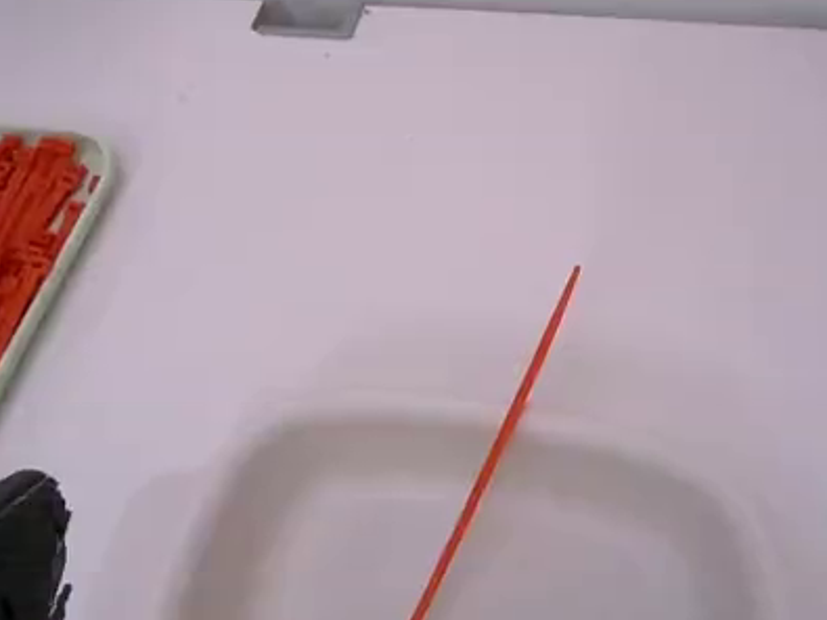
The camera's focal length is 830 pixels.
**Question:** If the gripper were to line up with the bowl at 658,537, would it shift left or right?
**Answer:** Right, I think.

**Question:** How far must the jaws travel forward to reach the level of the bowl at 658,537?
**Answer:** It's 139 mm.

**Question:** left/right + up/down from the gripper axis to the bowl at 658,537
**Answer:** It's 71 mm right and 156 mm down.

